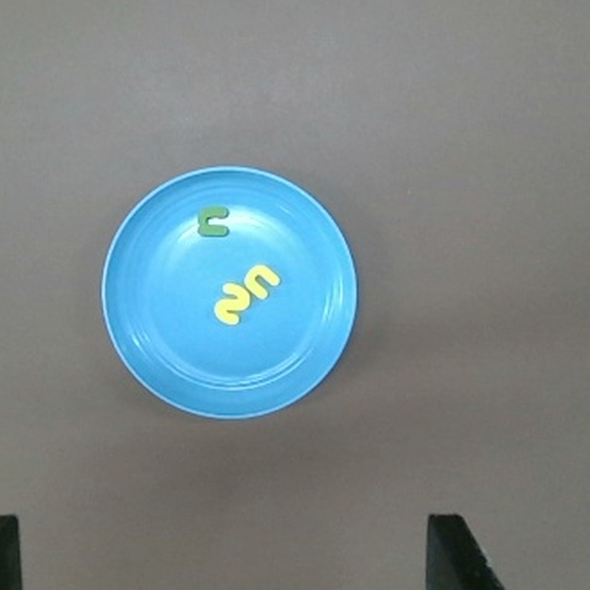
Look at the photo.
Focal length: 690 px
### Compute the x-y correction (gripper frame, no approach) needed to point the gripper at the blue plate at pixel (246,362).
0.8 centimeters left; 4.8 centimeters down.

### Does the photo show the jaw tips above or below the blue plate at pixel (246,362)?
Below.

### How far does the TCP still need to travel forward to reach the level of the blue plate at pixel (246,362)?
Approximately 39.0 centimeters.

